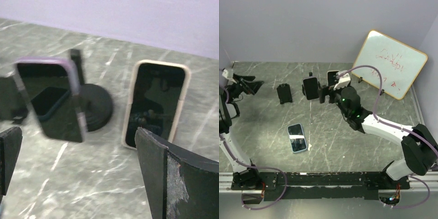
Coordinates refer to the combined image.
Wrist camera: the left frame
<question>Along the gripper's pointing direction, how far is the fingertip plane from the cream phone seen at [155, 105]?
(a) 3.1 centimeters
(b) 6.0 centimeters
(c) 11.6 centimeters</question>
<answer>c</answer>
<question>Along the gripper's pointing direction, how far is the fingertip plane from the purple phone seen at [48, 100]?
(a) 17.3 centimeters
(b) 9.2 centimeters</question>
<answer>b</answer>
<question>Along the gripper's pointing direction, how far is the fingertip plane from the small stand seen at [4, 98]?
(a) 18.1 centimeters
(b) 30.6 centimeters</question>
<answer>a</answer>
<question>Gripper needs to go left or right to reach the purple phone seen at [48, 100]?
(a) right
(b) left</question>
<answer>b</answer>
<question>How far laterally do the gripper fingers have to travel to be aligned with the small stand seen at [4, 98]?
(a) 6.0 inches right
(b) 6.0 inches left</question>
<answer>b</answer>
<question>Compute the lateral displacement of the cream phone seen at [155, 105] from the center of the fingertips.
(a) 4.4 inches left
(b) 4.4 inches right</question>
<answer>b</answer>
